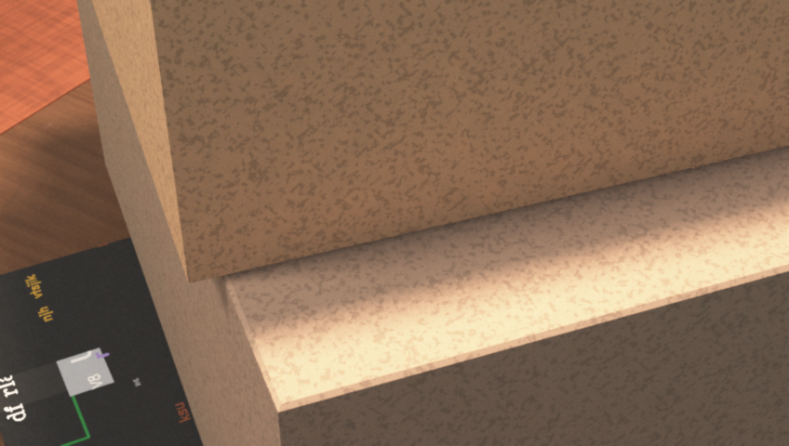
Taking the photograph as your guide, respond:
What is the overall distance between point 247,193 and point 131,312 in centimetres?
15.2

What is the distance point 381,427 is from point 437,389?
1.1 cm

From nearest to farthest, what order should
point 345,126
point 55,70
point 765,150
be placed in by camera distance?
1. point 345,126
2. point 765,150
3. point 55,70

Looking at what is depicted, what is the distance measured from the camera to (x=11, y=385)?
0.34 metres

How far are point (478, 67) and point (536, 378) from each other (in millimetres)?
51

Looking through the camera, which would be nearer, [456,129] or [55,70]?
[456,129]

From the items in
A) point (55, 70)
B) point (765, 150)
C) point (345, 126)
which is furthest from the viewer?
point (55, 70)

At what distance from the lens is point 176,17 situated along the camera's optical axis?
0.19m

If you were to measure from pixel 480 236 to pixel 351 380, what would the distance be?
1.57 inches

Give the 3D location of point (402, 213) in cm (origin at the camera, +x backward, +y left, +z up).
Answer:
(-23.1, -0.1, 0.2)

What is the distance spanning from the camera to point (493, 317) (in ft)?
0.72

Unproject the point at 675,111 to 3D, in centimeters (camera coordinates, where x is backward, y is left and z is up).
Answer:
(-23.8, -4.9, 1.9)

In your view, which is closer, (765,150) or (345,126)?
(345,126)

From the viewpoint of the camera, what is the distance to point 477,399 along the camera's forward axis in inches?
8.70

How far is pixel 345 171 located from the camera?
221 millimetres

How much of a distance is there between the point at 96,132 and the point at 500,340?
10.00 inches

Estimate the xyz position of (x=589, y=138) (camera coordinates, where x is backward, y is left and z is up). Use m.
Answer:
(-0.235, -0.033, 0.014)

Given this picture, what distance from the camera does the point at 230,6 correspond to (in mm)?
195

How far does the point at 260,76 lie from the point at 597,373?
0.07 meters

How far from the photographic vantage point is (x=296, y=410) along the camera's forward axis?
0.679 ft

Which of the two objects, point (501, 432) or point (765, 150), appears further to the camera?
point (765, 150)

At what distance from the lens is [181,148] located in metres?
0.21

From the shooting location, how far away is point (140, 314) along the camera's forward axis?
1.179 feet
